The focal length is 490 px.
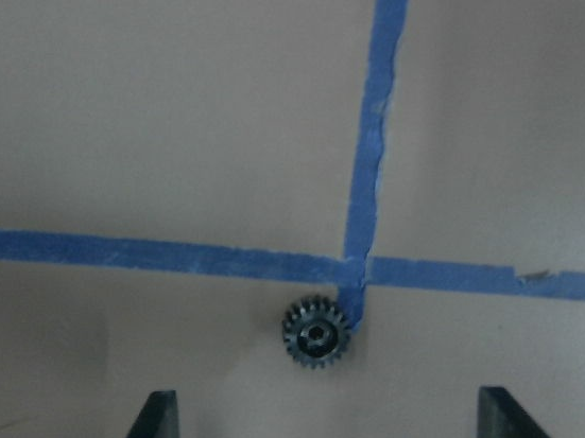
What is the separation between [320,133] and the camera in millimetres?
155

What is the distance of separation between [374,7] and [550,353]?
13.2 cm

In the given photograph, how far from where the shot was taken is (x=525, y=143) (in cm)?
16.1

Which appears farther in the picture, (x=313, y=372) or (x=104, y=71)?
(x=313, y=372)

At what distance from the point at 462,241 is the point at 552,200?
3.3 centimetres

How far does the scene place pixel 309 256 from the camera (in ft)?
0.531

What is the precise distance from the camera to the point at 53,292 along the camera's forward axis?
158mm

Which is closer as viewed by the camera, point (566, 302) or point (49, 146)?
point (49, 146)

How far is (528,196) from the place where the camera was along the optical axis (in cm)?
16.4

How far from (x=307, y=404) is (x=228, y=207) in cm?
7.4

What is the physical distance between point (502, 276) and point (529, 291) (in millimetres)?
11

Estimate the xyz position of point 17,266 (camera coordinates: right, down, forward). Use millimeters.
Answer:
(-88, 15, 155)

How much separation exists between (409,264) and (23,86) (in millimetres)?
133

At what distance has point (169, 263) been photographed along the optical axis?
0.521ft

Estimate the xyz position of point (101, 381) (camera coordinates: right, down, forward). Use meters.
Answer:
(-0.064, 0.055, 0.164)

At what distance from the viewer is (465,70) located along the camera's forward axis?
15.5 centimetres

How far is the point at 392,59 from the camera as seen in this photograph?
0.153 m

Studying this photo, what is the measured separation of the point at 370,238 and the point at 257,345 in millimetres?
52

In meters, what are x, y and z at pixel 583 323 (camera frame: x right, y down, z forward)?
(0.102, 0.037, 0.174)

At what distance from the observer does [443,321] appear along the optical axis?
0.169m
